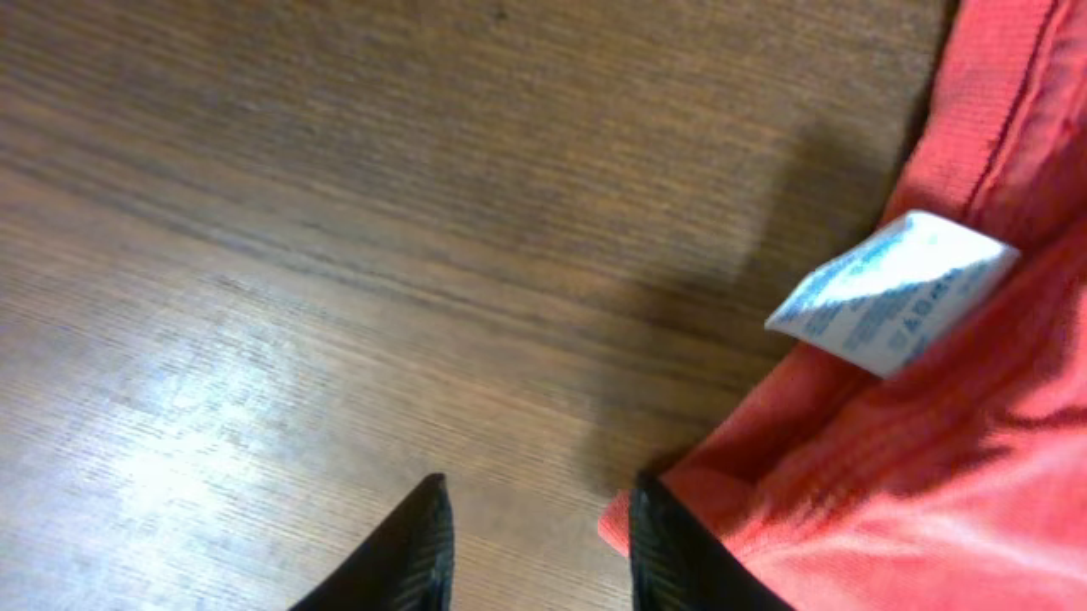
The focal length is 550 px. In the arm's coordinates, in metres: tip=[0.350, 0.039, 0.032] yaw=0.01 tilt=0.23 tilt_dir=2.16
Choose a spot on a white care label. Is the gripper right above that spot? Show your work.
White care label: pixel (892, 292)
Going straight down, the gripper lands at: (562, 402)
Gap right in the picture ≈ 0.067 m
Gap up in the picture ≈ 0.031 m
Picture right, in the arm's axes = (cos(yaw), sin(yaw)) = (cos(0.01), sin(0.01)) = (1.000, 0.010)
Picture up, in the arm's axes = (-sin(yaw), cos(yaw)) = (-0.010, 1.000)
Move = gap right * picture right + gap up * picture up = 0.067 * (1.000, 0.010) + 0.031 * (-0.010, 1.000) = (0.067, 0.032) m
New position = tip + move = (0.350, 0.039) + (0.067, 0.032) = (0.417, 0.071) m
Length of the move = sqrt(0.067^2 + 0.032^2) = 0.074 m
Lined up (within 0.02 m)? 0.074 >= 0.02, so no
